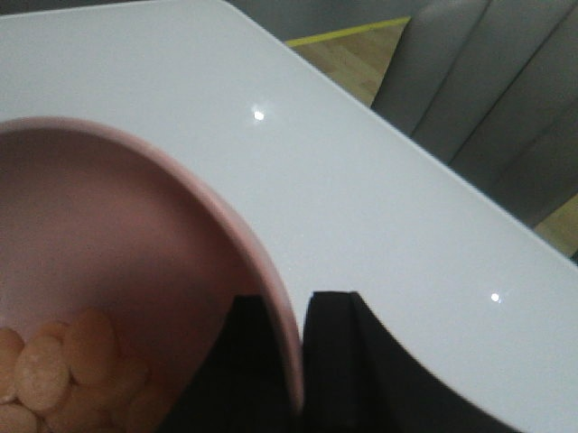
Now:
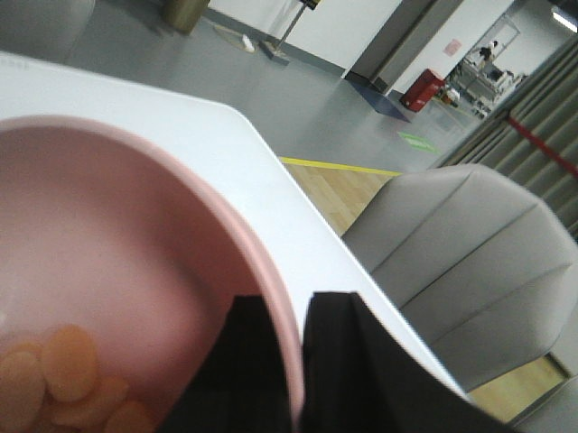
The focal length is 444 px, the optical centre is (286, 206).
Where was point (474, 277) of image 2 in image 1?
[527, 102]
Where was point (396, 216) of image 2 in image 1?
[427, 61]
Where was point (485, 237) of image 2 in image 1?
[532, 54]
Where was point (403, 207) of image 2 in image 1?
[431, 47]
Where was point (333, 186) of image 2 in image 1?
[358, 53]
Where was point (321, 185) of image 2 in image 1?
[345, 55]
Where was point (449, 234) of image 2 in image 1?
[490, 63]
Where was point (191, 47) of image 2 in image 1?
out of view
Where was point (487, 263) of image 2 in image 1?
[539, 82]
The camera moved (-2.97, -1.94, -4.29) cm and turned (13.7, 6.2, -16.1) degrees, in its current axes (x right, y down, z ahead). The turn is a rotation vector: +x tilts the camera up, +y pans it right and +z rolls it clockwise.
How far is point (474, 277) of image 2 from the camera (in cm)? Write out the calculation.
Same point in image 1: (527, 102)
Lens distortion: small
With the camera's turn undone = (527, 102) rotated by (-13.7, -6.2, 16.1) degrees = (470, 271)
Parallax in y = 271 - 277 = -6 px, too small to triangulate
Depth by eye ≈ 103.3 cm
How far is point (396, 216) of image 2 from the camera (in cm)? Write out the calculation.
Same point in image 1: (427, 61)
Lens distortion: small
With the camera's turn undone = (427, 61) rotated by (-13.7, -6.2, 16.1) degrees = (390, 208)
Parallax in y = 208 - 216 = -8 px, too small to triangulate
Depth by eye ≈ 107.3 cm
